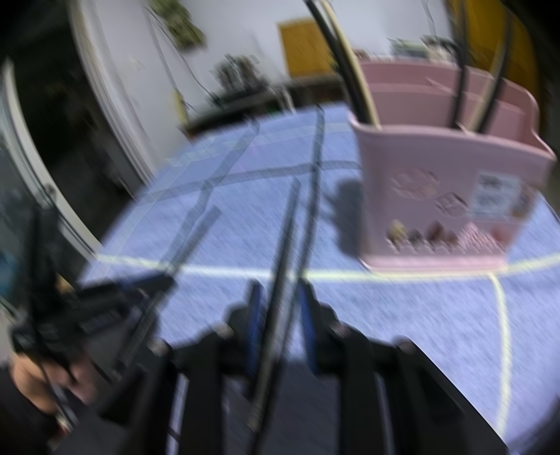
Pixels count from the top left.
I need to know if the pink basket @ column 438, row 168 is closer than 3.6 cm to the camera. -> no
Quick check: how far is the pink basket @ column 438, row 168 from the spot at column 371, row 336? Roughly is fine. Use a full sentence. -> The distance of the pink basket @ column 438, row 168 from the spot at column 371, row 336 is about 11 cm.
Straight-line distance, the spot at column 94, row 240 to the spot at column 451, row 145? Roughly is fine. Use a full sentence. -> Measured in 3D, the distance from the spot at column 94, row 240 to the spot at column 451, row 145 is 124 cm.
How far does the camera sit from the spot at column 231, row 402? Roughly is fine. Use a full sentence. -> The spot at column 231, row 402 is at a depth of 11 cm.
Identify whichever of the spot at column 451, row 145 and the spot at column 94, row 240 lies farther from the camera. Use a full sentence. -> Comparing how far the spot at column 451, row 145 and the spot at column 94, row 240 are from the camera, the farther is the spot at column 94, row 240.
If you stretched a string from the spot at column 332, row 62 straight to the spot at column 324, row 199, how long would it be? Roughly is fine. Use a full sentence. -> The vector from the spot at column 332, row 62 to the spot at column 324, row 199 has a length of 139 cm.
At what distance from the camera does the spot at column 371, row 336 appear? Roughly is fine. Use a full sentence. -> The distance from the camera to the spot at column 371, row 336 comes out to 12 cm.
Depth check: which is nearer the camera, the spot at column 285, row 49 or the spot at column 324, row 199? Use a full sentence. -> Between the spot at column 285, row 49 and the spot at column 324, row 199, the lens is nearest to the spot at column 324, row 199.
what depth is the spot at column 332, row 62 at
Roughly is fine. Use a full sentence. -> From the viewpoint of this photo, the spot at column 332, row 62 is 104 cm away.
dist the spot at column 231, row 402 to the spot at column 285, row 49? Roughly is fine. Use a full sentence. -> The spot at column 285, row 49 lies at a distance from the spot at column 231, row 402 of about 170 cm.
